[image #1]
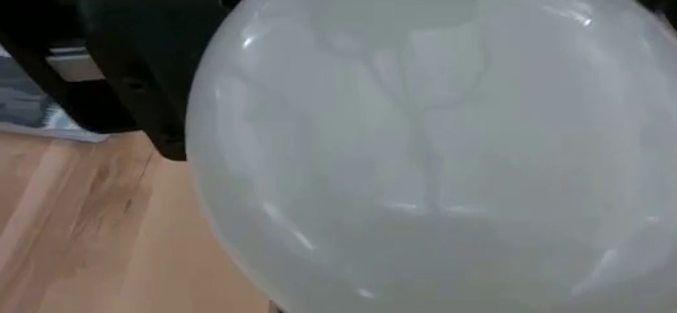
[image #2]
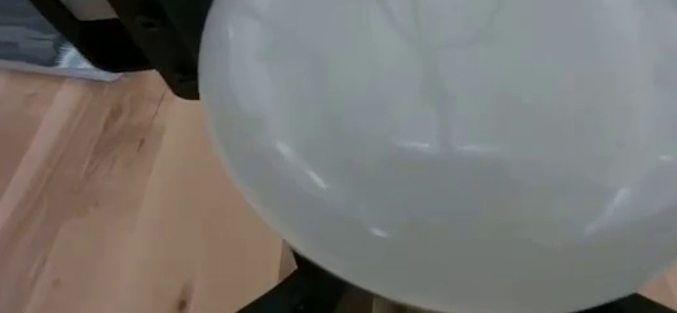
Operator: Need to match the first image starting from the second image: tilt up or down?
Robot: Up.
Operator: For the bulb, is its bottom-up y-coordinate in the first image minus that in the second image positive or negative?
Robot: Negative.
